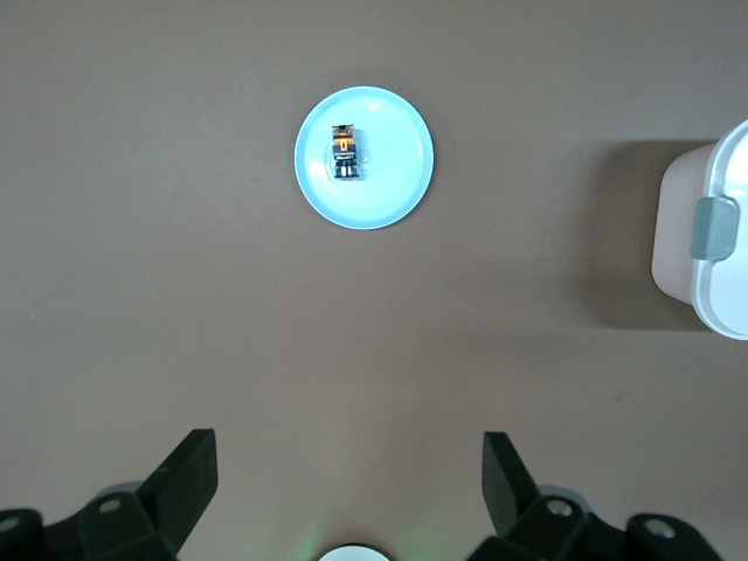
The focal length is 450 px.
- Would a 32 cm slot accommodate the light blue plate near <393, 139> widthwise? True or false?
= True
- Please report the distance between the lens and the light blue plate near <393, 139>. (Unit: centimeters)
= 60.4
